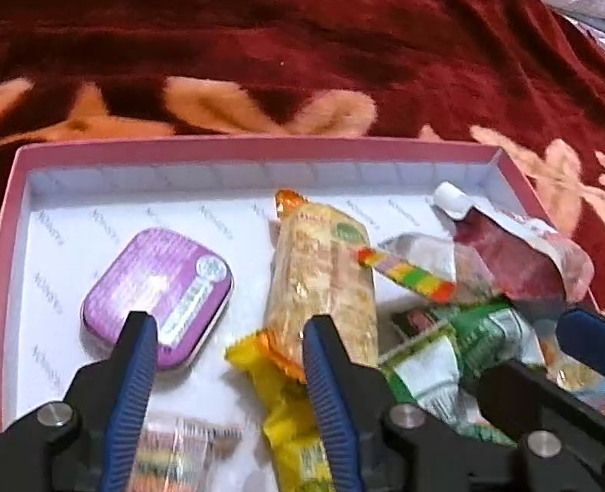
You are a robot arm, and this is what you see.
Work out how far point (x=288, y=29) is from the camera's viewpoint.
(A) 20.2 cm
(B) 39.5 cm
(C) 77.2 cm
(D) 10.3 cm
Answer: (B) 39.5 cm
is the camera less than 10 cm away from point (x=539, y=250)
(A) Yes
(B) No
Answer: (B) No
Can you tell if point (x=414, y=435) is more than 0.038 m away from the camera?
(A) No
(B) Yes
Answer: (B) Yes
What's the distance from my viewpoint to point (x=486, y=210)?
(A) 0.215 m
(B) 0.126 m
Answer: (A) 0.215 m
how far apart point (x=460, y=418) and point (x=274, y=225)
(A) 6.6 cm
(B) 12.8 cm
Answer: (B) 12.8 cm
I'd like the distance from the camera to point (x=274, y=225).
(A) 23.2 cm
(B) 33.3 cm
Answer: (A) 23.2 cm
